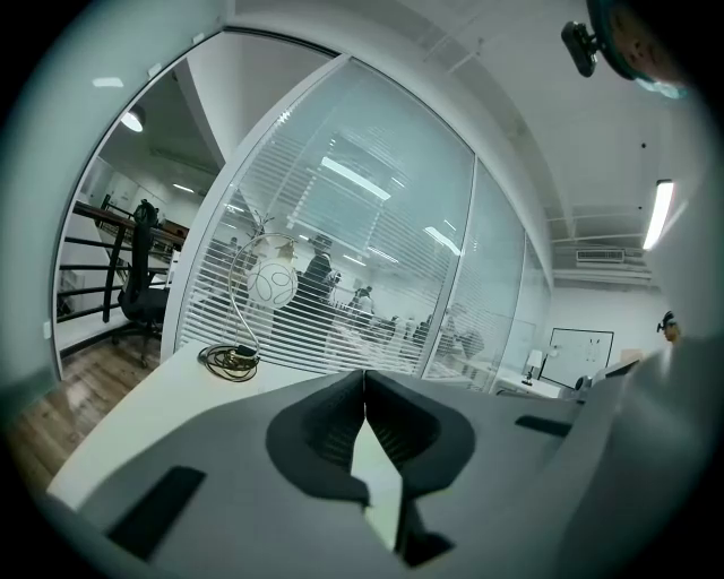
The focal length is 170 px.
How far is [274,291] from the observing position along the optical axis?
36.9 centimetres

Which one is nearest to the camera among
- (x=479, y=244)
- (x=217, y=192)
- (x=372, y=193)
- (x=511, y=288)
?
(x=217, y=192)

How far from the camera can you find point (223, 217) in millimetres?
431

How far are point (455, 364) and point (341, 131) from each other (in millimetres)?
1355

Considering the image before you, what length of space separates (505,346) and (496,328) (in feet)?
1.170

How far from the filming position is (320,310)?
1.947 ft

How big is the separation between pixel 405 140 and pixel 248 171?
28.80 inches

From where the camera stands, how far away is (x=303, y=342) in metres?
0.567

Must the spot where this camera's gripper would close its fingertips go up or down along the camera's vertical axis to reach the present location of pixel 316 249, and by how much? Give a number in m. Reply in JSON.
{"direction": "up", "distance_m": 0.195}

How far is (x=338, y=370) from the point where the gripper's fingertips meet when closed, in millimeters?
595

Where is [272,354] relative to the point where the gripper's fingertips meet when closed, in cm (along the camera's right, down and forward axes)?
(-30.9, 16.2, 40.1)

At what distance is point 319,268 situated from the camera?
22.99 inches

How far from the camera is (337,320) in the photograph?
24.48 inches

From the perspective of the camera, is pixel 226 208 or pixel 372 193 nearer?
pixel 226 208

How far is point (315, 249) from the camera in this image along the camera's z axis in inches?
22.53

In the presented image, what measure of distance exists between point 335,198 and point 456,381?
1.257m

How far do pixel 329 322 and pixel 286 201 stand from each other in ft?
1.482

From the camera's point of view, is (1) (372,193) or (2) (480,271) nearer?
(1) (372,193)

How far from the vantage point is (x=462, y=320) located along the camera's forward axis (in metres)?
0.905

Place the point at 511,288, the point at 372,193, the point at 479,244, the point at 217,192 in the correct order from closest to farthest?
the point at 217,192, the point at 372,193, the point at 479,244, the point at 511,288

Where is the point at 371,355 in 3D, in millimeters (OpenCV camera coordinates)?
(38, 277, 691)

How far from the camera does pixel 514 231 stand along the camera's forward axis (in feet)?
3.968

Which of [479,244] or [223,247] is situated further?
[479,244]

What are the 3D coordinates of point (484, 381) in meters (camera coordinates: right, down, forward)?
(1.050, 0.790, 1.181)

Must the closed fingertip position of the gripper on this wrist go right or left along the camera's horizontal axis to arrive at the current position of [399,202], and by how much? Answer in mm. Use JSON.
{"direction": "right", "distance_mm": 156}

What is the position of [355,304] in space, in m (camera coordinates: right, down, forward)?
(-0.026, 0.057, 0.649)

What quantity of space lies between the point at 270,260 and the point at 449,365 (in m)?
1.047
